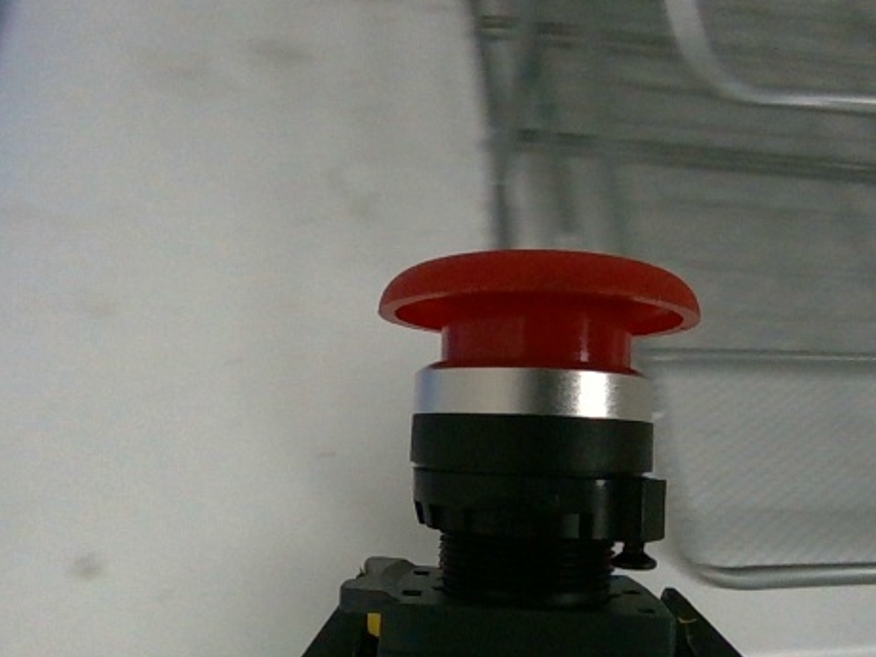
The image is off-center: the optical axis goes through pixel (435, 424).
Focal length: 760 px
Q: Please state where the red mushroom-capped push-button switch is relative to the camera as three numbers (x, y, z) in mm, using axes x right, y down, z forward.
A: [9, -13, 82]
